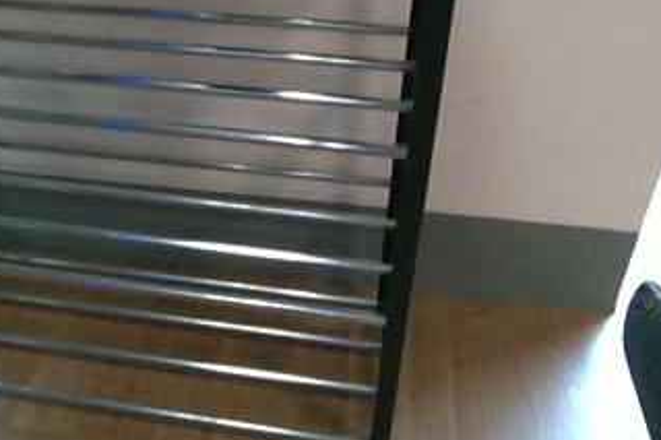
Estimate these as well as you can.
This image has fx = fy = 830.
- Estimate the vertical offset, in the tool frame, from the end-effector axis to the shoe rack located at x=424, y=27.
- down by 0.132 meters
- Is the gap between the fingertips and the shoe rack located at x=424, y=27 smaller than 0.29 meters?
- no
